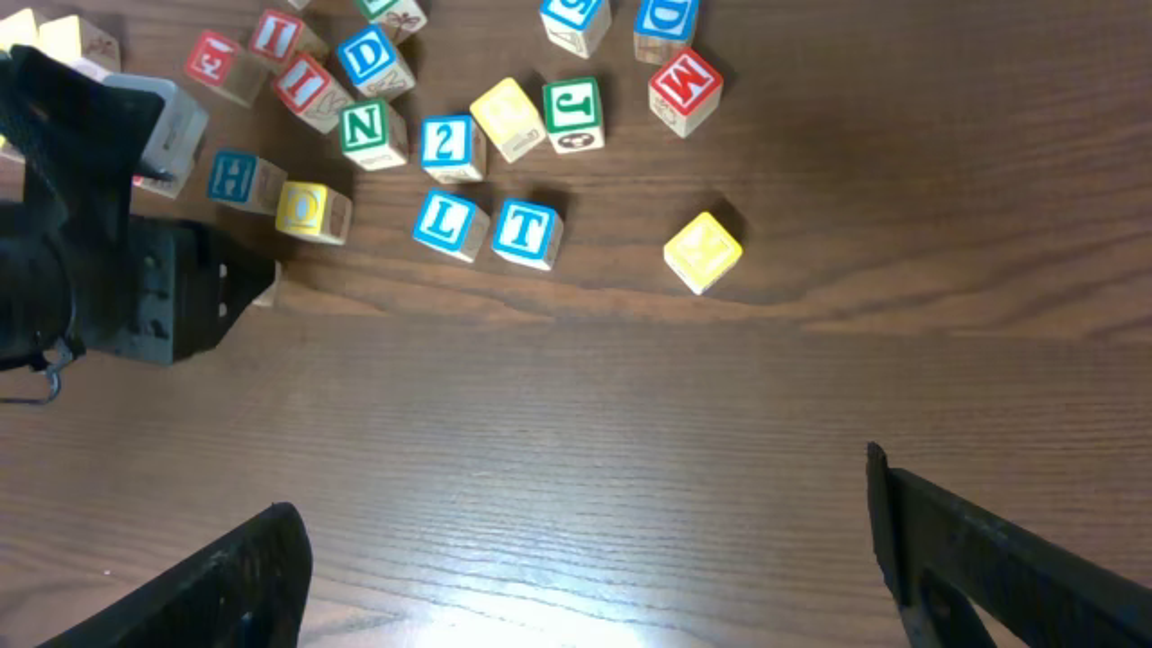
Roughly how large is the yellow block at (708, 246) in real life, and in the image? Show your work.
Real span ≈ 3.2 cm
Edges: (679, 274), (725, 231)
Apparent span = √((725 - 679)² + (274 - 231)²) = 63 px
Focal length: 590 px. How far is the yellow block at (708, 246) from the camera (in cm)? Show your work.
Depth = focal length · real span / apparent span = 590 · 3.2 / 63 = 30.0 cm
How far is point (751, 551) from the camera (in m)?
0.31
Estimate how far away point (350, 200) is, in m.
0.37
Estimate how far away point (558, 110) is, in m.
0.32
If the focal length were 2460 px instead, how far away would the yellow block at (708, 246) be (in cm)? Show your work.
Depth = focal length · real span / apparent span = 2460 · 3.2 / 63 = 125.0 cm
